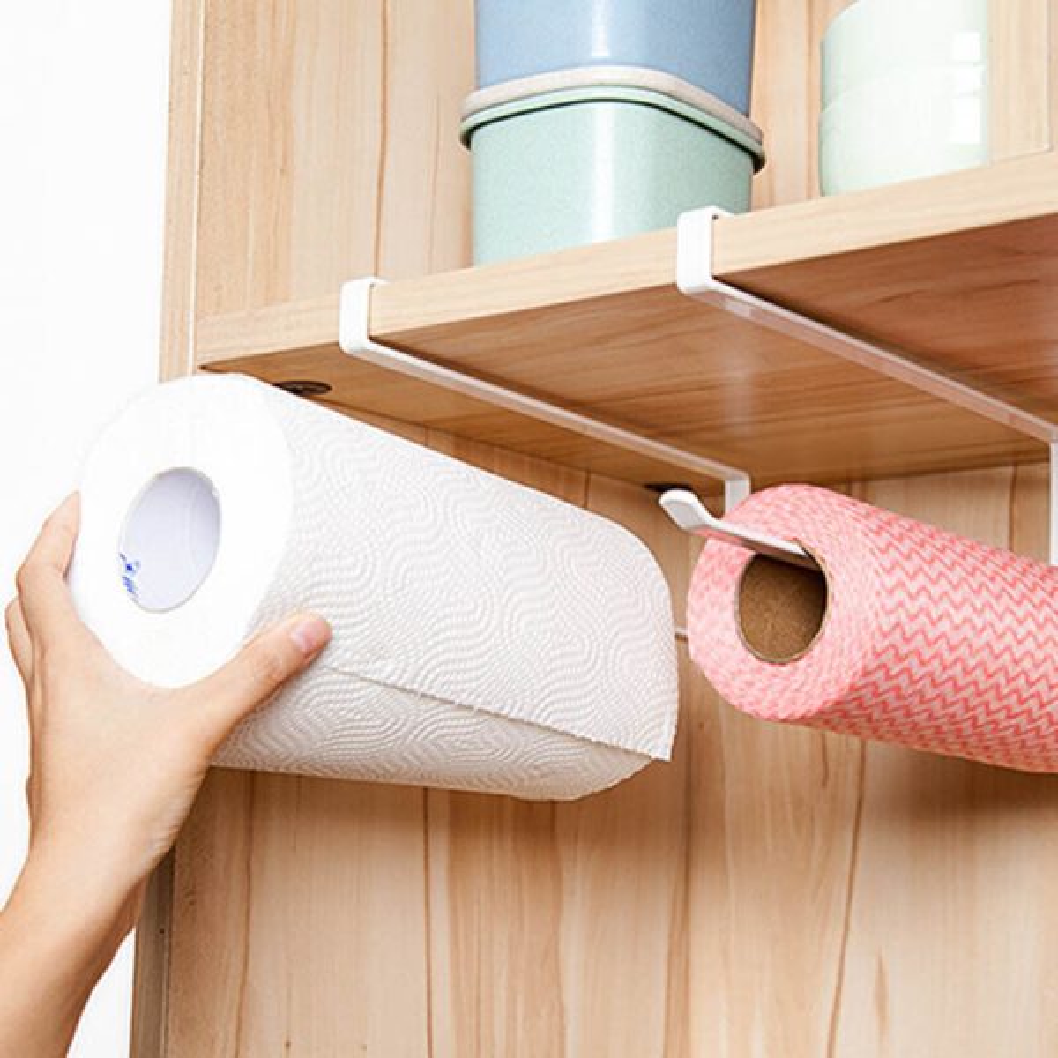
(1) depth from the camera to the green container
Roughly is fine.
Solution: 1.2 m
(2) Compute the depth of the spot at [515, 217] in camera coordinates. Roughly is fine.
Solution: 1.2 m
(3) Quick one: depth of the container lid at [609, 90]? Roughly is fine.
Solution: 1.2 m
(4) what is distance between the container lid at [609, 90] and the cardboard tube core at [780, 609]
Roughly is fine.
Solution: 0.2 m
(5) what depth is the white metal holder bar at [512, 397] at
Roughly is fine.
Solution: 1.2 m
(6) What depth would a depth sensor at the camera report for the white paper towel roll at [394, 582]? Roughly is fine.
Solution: 1.1 m
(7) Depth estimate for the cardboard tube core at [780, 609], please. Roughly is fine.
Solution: 1.1 m
